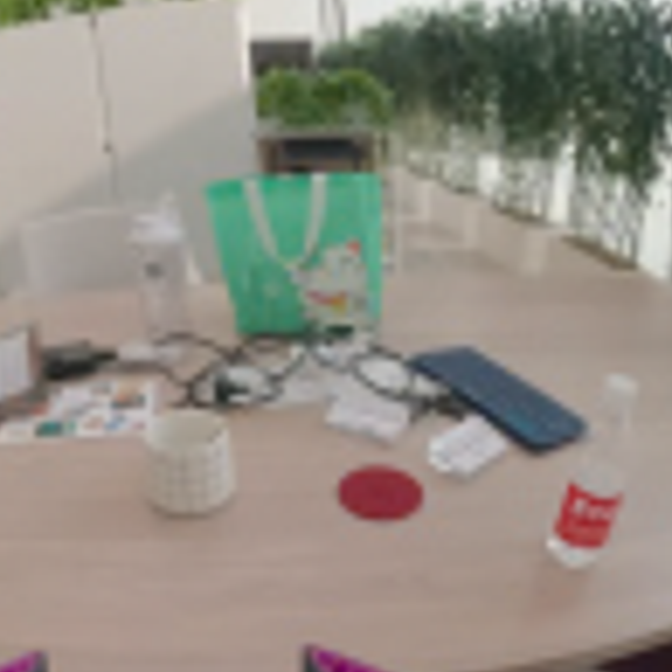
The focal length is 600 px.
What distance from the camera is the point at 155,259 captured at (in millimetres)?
896

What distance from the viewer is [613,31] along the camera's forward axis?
8.570 ft

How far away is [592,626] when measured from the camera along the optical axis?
0.45 metres

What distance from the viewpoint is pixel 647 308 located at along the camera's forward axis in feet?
4.22

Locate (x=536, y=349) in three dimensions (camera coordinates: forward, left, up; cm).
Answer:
(100.3, -34.9, -1.3)

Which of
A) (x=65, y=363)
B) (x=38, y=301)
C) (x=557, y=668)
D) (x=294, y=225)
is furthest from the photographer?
(x=38, y=301)

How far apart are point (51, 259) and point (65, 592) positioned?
1060 millimetres

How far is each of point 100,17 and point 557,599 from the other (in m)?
3.31

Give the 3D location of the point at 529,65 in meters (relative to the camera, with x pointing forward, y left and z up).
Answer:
(3.432, -1.333, 1.726)

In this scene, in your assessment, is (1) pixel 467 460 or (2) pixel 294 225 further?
(2) pixel 294 225

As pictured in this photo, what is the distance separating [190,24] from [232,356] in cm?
270.6

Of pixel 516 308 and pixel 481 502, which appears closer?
pixel 481 502

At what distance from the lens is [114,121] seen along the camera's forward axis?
9.714 ft

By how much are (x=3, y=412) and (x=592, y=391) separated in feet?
2.81

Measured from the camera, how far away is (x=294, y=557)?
51.8 centimetres

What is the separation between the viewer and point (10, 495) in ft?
1.87

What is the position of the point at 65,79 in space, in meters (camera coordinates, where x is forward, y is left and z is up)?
(2.810, 1.334, 1.431)

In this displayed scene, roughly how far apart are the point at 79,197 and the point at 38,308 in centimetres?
212.1

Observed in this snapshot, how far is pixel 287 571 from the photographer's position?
0.50 metres

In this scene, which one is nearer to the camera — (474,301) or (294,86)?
(474,301)

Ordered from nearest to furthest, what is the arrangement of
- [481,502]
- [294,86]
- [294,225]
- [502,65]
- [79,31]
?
1. [481,502]
2. [294,225]
3. [79,31]
4. [294,86]
5. [502,65]

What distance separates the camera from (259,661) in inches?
15.98

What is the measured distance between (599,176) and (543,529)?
3.16 m
